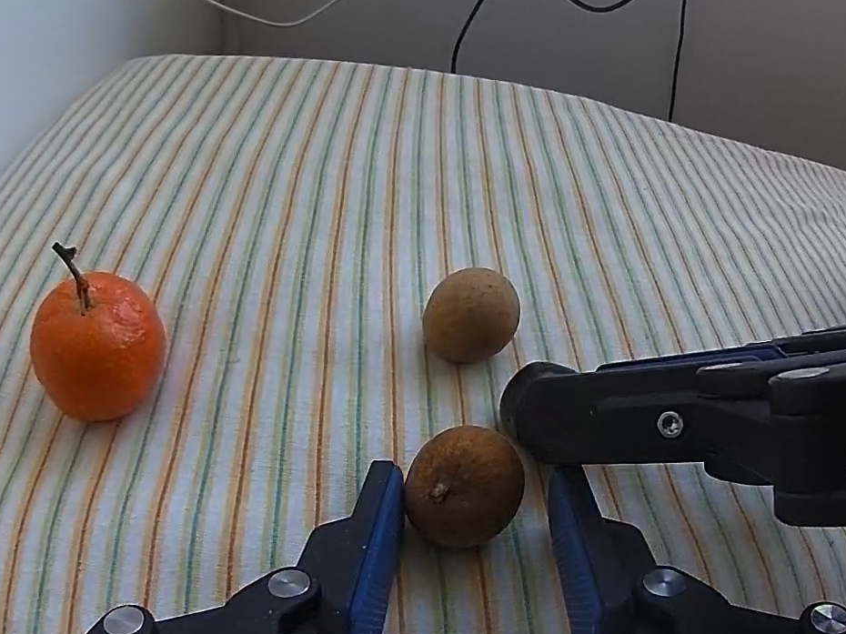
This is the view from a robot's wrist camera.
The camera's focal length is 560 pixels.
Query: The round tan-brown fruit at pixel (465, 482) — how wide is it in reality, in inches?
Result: It's about 1.0 in across.
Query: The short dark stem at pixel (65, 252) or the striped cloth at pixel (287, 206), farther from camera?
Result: The striped cloth is the farther one.
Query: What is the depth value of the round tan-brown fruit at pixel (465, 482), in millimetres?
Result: The round tan-brown fruit at pixel (465, 482) sits about 111 mm away.
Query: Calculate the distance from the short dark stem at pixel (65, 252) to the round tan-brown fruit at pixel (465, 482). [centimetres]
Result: Roughly 10.8 cm.
